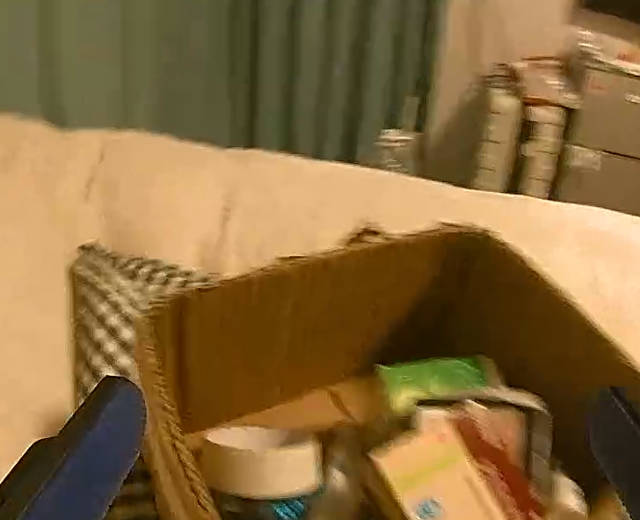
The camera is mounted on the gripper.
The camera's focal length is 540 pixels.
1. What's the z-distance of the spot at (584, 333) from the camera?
about 377 mm
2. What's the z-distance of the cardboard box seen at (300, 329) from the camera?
about 400 mm
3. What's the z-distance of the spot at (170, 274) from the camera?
about 547 mm
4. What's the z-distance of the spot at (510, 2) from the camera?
about 1961 mm
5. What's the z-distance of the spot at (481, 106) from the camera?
about 2183 mm
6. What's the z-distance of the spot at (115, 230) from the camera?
about 611 mm
